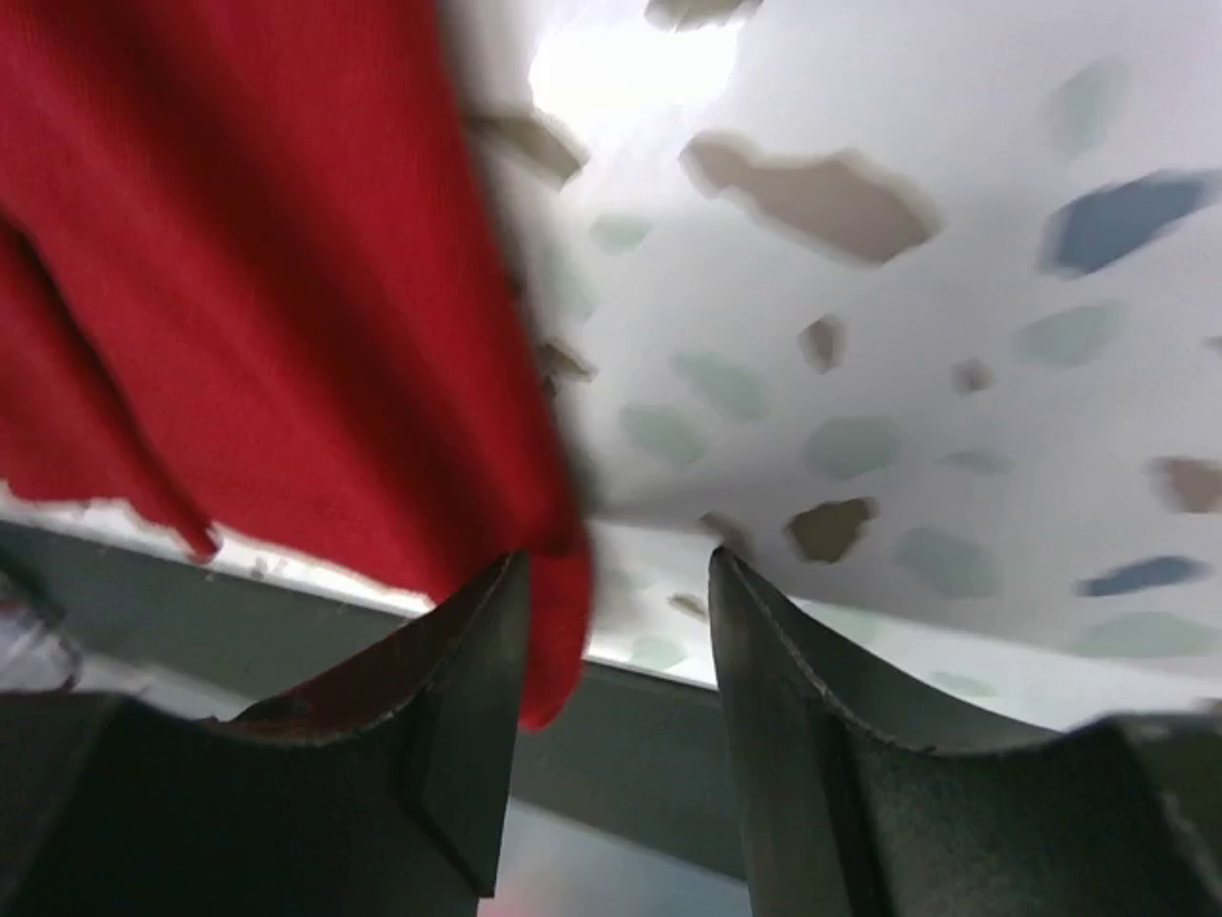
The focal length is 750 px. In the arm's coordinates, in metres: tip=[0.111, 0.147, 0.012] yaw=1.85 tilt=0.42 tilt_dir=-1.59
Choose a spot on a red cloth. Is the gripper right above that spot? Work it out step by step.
Red cloth: pixel (260, 333)
Going straight down, the gripper lands at: (633, 536)
Error right in the picture ≈ -0.065 m
Error up in the picture ≈ 0.043 m
Picture right, in the arm's axes = (cos(yaw), sin(yaw)) = (cos(1.85), sin(1.85)) = (-0.276, 0.961)
Picture up, in the arm's axes = (-sin(yaw), cos(yaw)) = (-0.961, -0.276)
Move = error right × picture right + error up × picture up = -0.065 × (-0.276, 0.961) + 0.043 × (-0.961, -0.276) = (-0.023, -0.074) m
Target = tip + move = (0.111, 0.147) + (-0.023, -0.074) = (0.088, 0.073) m
Distance to move = √((-0.023)² + (-0.074)²) = 0.077 m
Lined up (within 0.02 m)? 0.077 ≥ 0.02, so no
